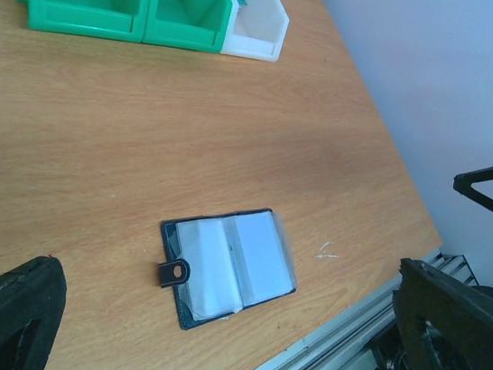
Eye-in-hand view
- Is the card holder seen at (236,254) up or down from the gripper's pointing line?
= down
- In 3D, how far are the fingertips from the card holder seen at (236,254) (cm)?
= 29.8
